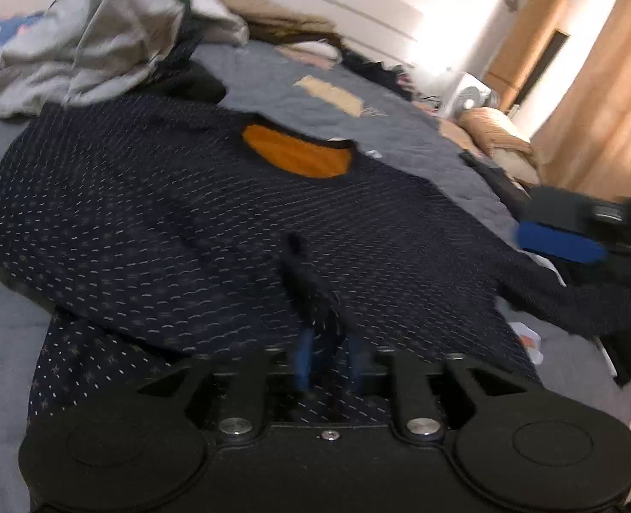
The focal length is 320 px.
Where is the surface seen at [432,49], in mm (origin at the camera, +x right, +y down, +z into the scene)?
(678, -1234, 1523)

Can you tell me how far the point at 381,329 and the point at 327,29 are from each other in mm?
1421

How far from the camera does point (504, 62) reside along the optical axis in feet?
5.200

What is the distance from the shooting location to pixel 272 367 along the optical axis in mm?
93

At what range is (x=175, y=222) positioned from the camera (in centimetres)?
22.9

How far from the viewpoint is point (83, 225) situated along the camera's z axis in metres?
0.190

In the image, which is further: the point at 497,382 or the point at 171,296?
the point at 171,296

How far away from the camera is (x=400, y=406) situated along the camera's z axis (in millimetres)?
68

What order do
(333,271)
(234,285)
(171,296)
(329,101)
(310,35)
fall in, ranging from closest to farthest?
(171,296) → (234,285) → (333,271) → (329,101) → (310,35)

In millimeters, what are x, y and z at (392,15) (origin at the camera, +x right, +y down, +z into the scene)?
(402, -1315, 1339)

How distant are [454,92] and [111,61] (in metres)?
2.009

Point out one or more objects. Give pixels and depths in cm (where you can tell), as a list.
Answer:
- white fan [471, 96]: 153.6 cm
- grey quilted bedcover [287, 73]
- orange inner collar [296, 154]: 39.6 cm
- navy shirt [185, 214]: 23.7 cm

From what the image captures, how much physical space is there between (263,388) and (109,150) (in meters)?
0.293

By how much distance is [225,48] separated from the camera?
0.835 metres

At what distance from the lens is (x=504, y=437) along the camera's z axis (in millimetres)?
50

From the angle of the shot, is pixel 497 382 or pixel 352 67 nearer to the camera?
pixel 497 382

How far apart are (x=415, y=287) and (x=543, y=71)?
211.2cm

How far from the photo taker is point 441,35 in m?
1.467
